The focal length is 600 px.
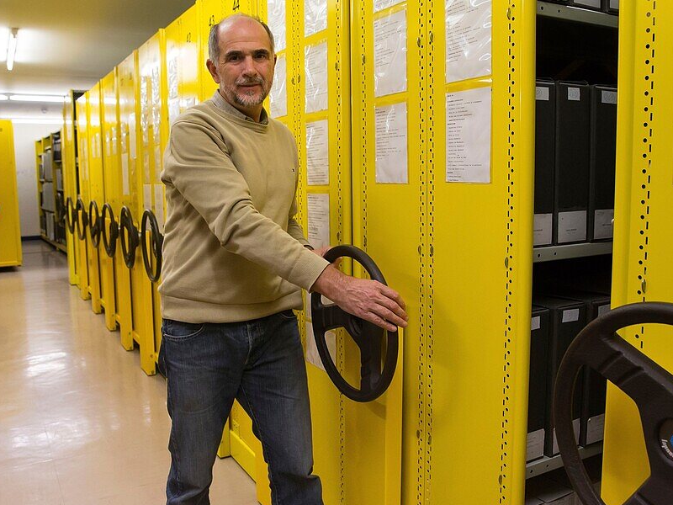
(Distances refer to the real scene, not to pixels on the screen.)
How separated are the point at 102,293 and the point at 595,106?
5.45 m

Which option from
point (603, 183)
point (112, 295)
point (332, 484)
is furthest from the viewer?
point (112, 295)

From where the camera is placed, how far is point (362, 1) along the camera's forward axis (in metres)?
1.79

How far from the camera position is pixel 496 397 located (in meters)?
1.44

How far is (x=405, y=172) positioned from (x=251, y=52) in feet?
1.79

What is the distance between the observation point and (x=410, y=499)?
178 centimetres

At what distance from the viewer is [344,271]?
2009 mm

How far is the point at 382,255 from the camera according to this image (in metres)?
1.82

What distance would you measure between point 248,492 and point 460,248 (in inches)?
70.4

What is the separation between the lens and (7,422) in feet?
11.5

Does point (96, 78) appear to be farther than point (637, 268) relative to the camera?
Yes

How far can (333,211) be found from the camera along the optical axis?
204cm

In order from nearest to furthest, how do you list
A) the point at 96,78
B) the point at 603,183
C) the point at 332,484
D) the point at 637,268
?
the point at 637,268 < the point at 603,183 < the point at 332,484 < the point at 96,78

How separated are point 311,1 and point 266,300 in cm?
105

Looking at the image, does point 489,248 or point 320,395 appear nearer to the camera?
point 489,248

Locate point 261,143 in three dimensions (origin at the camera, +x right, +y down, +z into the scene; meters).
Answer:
(-0.22, -0.32, 1.74)

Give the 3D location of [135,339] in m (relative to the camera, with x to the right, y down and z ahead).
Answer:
(-1.60, 0.69, 4.77)

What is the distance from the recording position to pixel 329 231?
2.08 meters

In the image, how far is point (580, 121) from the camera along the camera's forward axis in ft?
5.05

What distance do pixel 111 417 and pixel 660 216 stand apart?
3307 millimetres

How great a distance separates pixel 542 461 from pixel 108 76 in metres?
4.77

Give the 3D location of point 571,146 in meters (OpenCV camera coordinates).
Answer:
(0.60, -0.27, 1.54)

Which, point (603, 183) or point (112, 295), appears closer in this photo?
point (603, 183)
